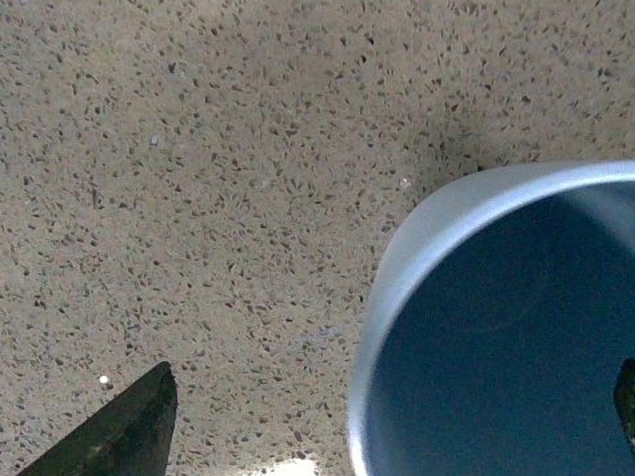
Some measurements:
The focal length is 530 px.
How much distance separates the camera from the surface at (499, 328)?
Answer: ~16.9 centimetres
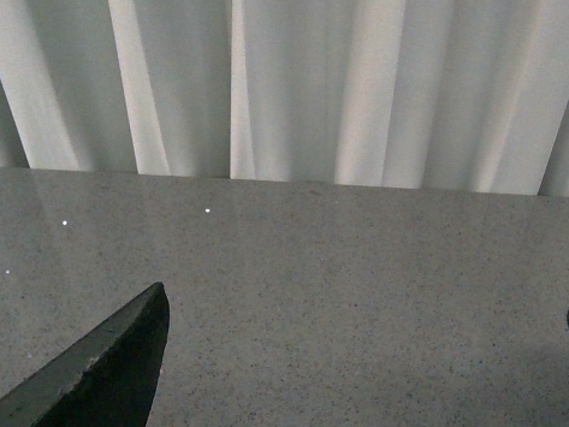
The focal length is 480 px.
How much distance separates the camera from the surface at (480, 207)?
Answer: ~61.9 centimetres
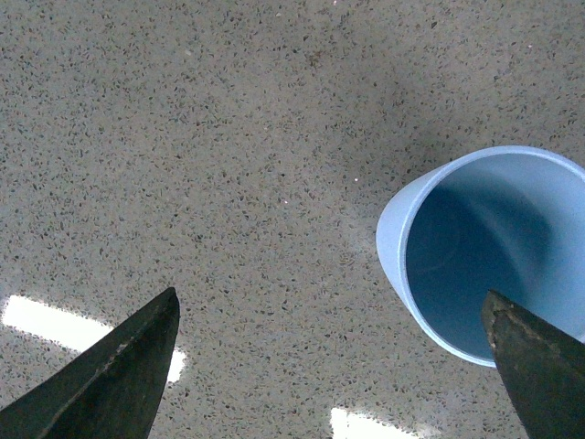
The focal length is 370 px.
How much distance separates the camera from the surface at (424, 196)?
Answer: ~12.3 centimetres
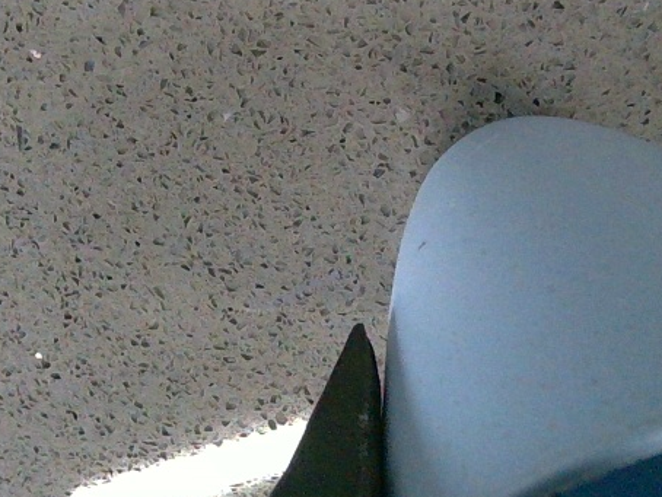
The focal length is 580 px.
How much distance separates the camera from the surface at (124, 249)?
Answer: ~16.9 centimetres
